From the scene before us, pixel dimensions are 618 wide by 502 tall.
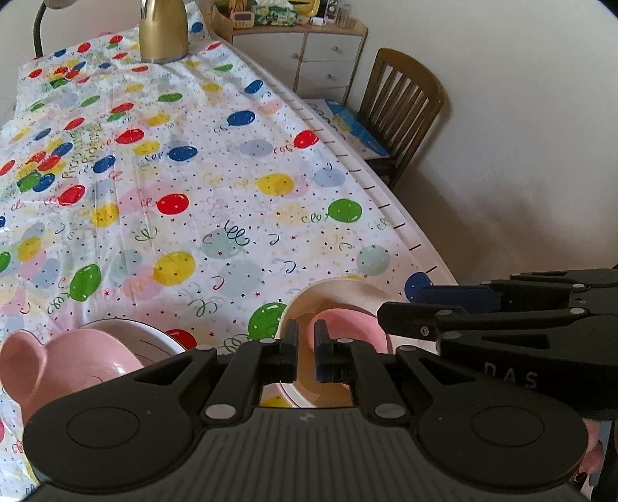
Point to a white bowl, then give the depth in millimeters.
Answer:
(146, 340), 228 millimeters

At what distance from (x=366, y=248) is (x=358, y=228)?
0.032 m

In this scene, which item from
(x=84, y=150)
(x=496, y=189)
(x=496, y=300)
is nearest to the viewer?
(x=496, y=300)

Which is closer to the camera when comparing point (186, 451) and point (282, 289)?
point (186, 451)

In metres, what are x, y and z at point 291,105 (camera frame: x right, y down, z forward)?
(-0.028, -0.301, 0.516)

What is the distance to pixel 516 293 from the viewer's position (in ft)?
0.430

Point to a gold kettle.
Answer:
[164,30]

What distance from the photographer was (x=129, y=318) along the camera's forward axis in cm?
26.0

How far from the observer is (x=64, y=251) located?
27.9cm

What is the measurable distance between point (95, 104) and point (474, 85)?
3.527 feet

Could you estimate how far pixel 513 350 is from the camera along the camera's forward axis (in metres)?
0.067

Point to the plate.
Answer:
(328, 290)

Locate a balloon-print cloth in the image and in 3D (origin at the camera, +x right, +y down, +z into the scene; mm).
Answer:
(192, 173), at (-161, -119, 378)

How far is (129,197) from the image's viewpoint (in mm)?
338

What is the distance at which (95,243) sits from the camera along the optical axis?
29.4 cm

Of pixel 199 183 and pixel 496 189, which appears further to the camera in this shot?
pixel 496 189

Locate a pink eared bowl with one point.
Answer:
[65,359]

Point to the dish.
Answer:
(347,322)

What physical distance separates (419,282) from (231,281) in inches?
8.89

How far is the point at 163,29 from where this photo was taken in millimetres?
497

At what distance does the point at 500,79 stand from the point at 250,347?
3.252 feet

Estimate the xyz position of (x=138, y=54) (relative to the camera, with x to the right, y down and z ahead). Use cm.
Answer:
(-49.3, -59.7, 58.3)

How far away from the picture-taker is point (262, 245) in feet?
1.110
